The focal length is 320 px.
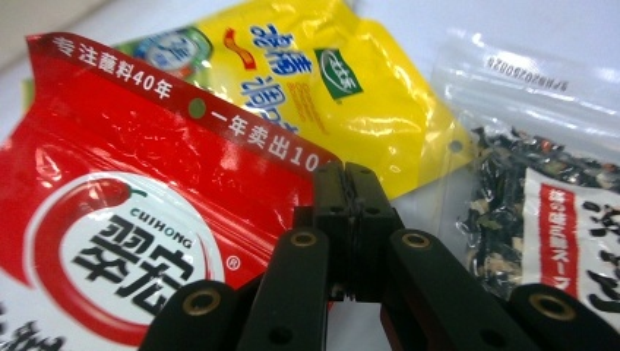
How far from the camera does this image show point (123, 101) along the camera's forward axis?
0.122 meters

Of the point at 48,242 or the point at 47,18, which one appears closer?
the point at 48,242

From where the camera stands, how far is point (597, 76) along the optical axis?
0.176 meters

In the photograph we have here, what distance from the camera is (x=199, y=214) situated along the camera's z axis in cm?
11.5

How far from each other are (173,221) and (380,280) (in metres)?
0.089

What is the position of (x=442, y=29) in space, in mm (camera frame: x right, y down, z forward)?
(85, -93, 203)

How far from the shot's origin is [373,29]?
0.192 meters

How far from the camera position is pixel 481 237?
0.418 ft

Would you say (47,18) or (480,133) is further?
(47,18)

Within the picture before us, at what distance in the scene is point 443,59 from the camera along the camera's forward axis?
18.9cm

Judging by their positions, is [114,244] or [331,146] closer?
[114,244]

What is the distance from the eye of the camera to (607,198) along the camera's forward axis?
0.445 feet

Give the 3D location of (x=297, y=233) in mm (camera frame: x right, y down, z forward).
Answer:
(-3, 14, 75)

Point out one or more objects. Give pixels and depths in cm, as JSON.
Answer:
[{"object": "red seasoning packet", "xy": [132, 190], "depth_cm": 12.1}, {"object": "yellow spout pouch", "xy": [329, 81], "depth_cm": 17.1}]

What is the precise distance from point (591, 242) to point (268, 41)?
0.176m

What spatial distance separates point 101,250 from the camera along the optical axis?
0.128 metres

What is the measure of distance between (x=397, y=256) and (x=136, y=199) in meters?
0.108

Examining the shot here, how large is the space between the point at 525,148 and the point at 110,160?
0.599 ft
